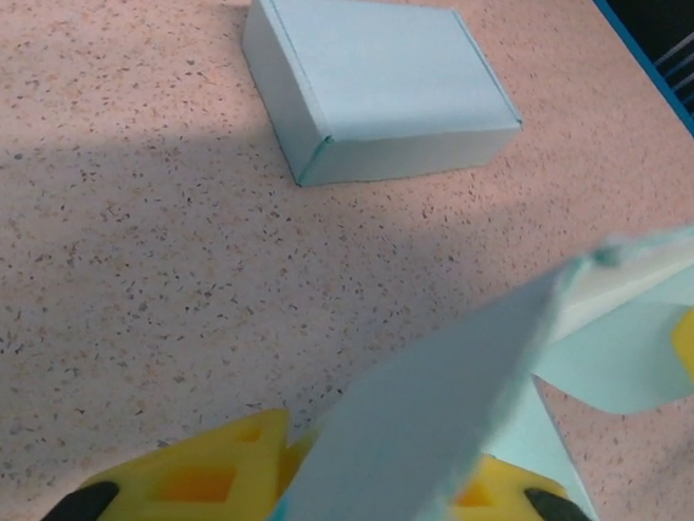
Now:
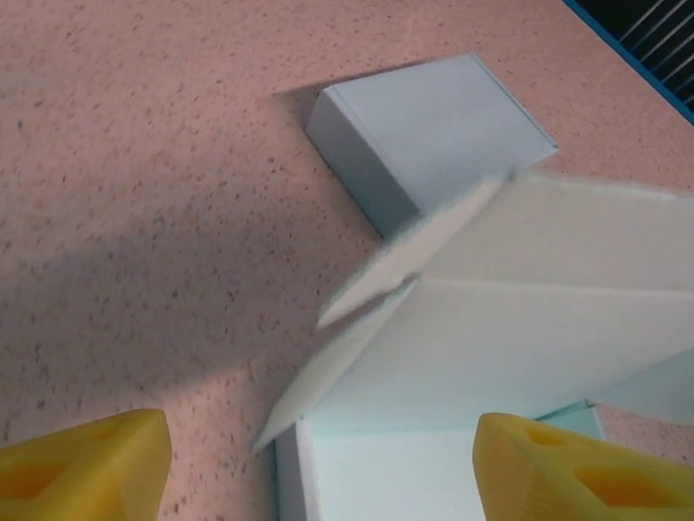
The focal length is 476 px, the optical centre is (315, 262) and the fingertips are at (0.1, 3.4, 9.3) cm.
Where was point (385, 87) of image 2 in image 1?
[334, 10]
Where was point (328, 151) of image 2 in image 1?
[256, 68]
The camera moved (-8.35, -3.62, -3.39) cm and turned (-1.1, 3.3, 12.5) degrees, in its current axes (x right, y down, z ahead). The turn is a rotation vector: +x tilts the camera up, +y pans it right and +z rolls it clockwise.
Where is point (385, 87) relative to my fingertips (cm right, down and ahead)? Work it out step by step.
Match in image 1: (334, 10)
Lens distortion: small
Without the rotation = (334, 10) rotated by (1.1, -3.3, -12.5) degrees = (250, 2)
Disparity in x = 250 − 385 = -135 px
Pixels from centre = 250 − 315 = -65 px
Depth = (focal length × move right − pixels from centre × move ahead) ÷ disparity = (476 × (-8.35) − (-65) × (-3.39)) ÷ (-135) = (-3974.6 − 220.35) ÷ (-135) = -4194.95 ÷ (-135) = 31.1 cm
Right of the camera = (x − centre x) × depth ÷ focal length = (385 − 315) × 31.1 ÷ 476 = 4.6 cm
Down from the camera = (y − centre y) × depth ÷ focal length = (87 − 262) × 31.1 ÷ 476 = -11.4 cm
Offset = (right, down, depth) − fingertips = (4.6, -11.4, 31.1) − (0.1, 3.4, 9.3) = (4.5, -14.8, 21.8) cm
Between the fingers? no
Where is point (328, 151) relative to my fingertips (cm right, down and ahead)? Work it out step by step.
Match in image 1: (256, 68)
Lens distortion: small
Without the rotation = (256, 68) rotated by (1.1, -3.3, -12.5) degrees = (185, 76)
Disparity in x = 185 − 328 = -143 px
Pixels from centre = 185 − 315 = -130 px
Depth = (focal length × move right − pixels from centre × move ahead) ÷ disparity = (476 × (-8.35) − (-130) × (-3.39)) ÷ (-143) = (-3974.6 − 440.7) ÷ (-143) = -4415.3 ÷ (-143) = 30.9 cm
Right of the camera = (x − centre x) × depth ÷ focal length = (328 − 315) × 30.9 ÷ 476 = 0.8 cm
Down from the camera = (y − centre y) × depth ÷ focal length = (151 − 262) × 30.9 ÷ 476 = -7.2 cm
Offset = (right, down, depth) − fingertips = (0.8, -7.2, 30.9) − (0.1, 3.4, 9.3) = (0.7, -10.6, 21.6) cm
Between the fingers? no
